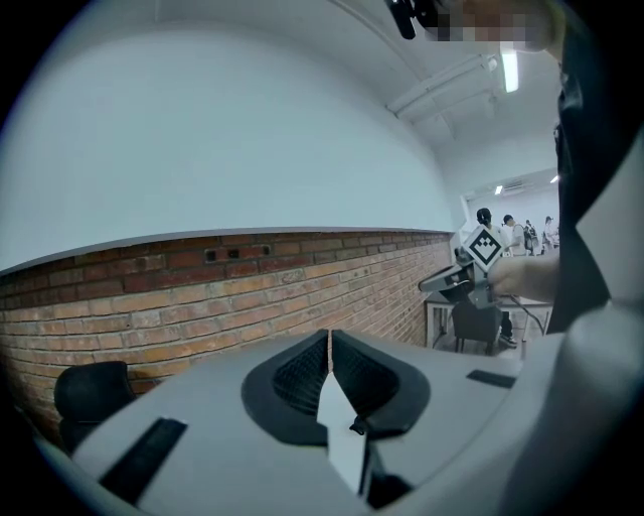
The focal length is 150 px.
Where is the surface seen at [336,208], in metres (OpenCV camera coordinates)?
(0.053, -0.199, 0.580)

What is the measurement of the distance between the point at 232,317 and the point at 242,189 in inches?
16.59

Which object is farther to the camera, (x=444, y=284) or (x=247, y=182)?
(x=247, y=182)

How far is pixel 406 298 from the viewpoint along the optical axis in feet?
3.661

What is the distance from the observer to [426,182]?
136.6cm

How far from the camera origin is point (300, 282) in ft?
2.052

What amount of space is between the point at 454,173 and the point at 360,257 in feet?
9.328

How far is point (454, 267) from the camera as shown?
0.909 feet

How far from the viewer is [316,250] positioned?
683 mm

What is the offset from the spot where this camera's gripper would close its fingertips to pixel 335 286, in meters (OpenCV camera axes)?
(0.052, 0.084, 0.616)

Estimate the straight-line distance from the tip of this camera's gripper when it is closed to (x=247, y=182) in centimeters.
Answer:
46.0

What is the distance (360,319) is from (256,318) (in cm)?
55.8

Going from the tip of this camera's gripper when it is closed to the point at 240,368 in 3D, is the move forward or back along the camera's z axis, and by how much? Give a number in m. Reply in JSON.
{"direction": "back", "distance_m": 0.050}

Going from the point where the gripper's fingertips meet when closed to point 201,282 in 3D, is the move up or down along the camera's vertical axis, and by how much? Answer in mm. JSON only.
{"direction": "down", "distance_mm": 27}

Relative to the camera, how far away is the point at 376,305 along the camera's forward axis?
2.935 feet

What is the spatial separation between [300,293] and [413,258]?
110.1cm

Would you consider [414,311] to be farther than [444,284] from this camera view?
Yes

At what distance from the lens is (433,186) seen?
1.527 m

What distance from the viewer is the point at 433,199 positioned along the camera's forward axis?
1437 mm

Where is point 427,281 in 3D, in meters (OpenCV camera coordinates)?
(0.228, 0.051, 0.293)

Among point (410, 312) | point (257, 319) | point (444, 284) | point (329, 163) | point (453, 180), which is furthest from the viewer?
point (453, 180)

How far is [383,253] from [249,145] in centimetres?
93.4

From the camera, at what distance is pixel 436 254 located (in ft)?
5.487

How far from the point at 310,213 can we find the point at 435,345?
2.214 metres

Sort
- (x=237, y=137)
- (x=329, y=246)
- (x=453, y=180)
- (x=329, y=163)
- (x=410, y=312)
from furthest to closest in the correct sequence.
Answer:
(x=453, y=180), (x=410, y=312), (x=329, y=246), (x=329, y=163), (x=237, y=137)

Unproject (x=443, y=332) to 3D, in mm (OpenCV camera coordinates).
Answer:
(1711, 1050, 1702)

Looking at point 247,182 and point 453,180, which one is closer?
point 247,182
